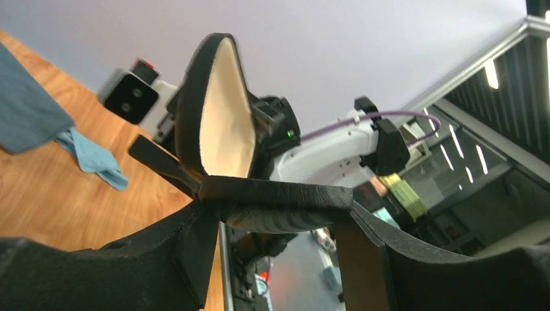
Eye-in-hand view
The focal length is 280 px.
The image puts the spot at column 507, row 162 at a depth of 383.4 centimetres.
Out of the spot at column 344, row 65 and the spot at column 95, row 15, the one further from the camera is the spot at column 344, row 65.
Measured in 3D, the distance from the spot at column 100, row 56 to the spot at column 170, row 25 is 16.4 centimetres.
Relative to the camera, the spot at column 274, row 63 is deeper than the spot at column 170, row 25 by 10.2 centimetres.
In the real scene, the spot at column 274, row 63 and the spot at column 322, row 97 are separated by 17.3 centimetres, point to point.
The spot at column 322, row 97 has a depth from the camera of 77.9 centimetres.
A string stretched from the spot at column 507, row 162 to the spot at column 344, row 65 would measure 431.4 centimetres.
